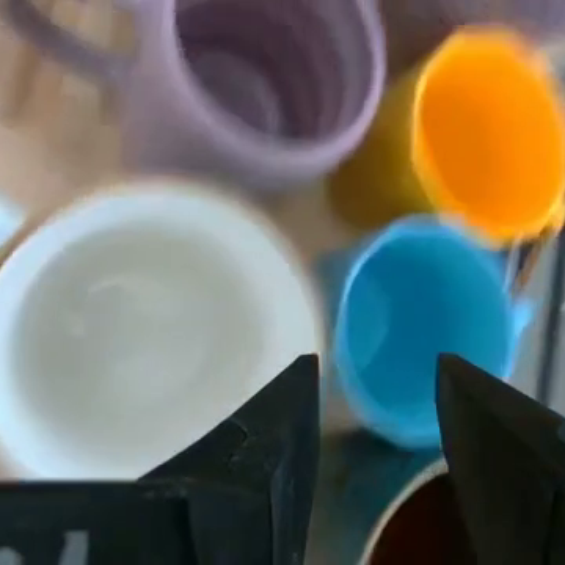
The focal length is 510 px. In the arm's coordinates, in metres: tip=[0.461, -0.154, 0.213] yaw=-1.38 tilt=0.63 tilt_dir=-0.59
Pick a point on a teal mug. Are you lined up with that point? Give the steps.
Teal mug: pixel (143, 346)
Where the gripper would land if lowered straight down: (200, 341)
Offset right in the image ≈ -0.028 m
Offset up in the image ≈ -0.002 m
Image right, in the arm's axes = (cos(yaw), sin(yaw)) = (cos(-1.38), sin(-1.38)) = (0.190, -0.982)
Image up, in the arm's axes = (-sin(yaw), cos(yaw)) = (0.982, 0.190)
Move = offset right * image right + offset up * image up = -0.028 * (0.190, -0.982) + (-0.002) * (0.982, 0.190) = (-0.007, 0.027) m
Goal = tip + move = (0.461, -0.154) + (-0.007, 0.027) = (0.454, -0.127) m
Distance to move = sqrt((-0.007)^2 + 0.027^2) = 0.028 m
Lined up (within 0.02 m)? 0.028 >= 0.02, so no
